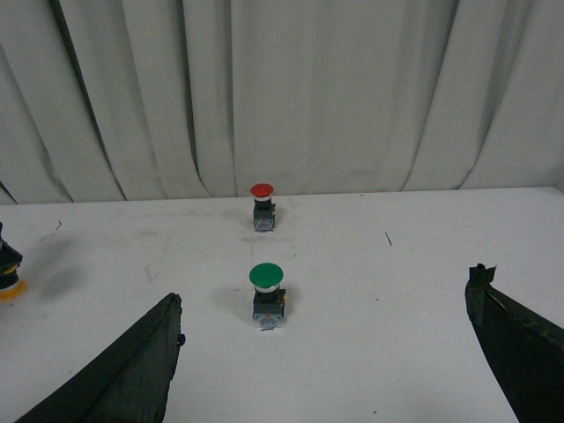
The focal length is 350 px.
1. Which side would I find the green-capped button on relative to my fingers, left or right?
Left.
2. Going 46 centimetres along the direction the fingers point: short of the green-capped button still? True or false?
False.
